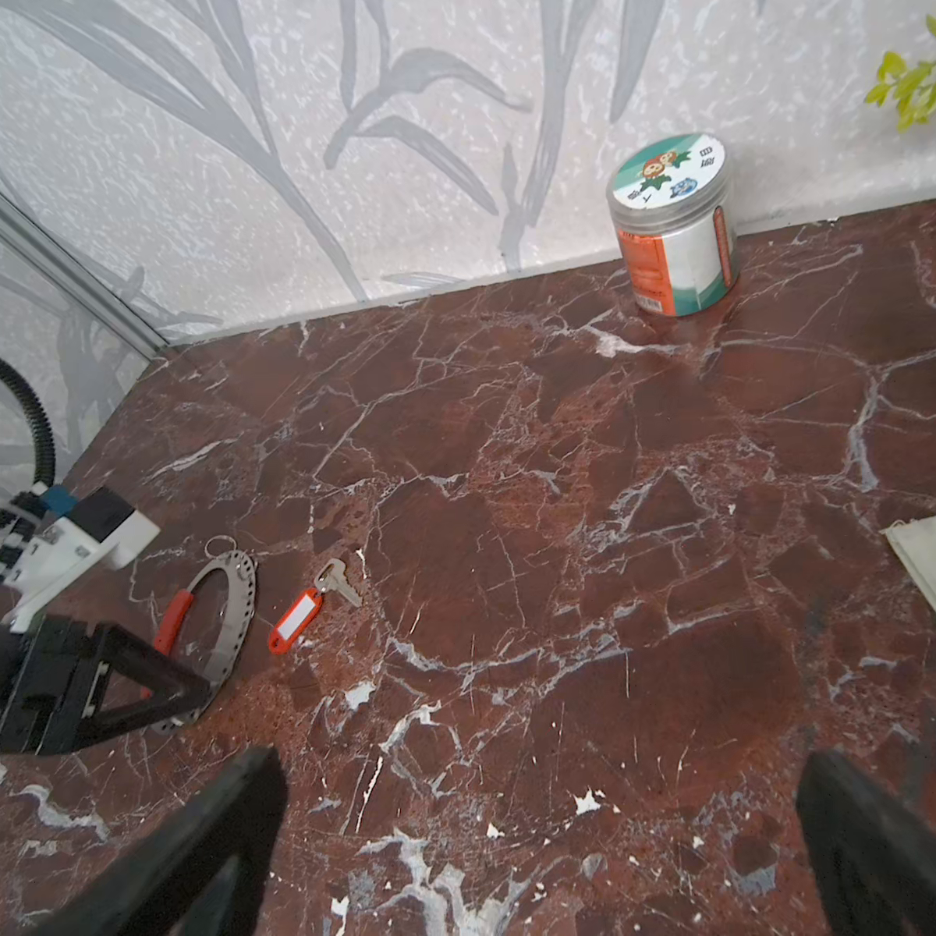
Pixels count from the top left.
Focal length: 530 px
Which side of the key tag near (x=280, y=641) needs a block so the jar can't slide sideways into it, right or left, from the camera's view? Right
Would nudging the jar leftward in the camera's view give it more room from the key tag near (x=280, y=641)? No
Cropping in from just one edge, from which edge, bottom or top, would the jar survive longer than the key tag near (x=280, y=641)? Bottom
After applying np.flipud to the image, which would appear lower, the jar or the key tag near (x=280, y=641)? The jar
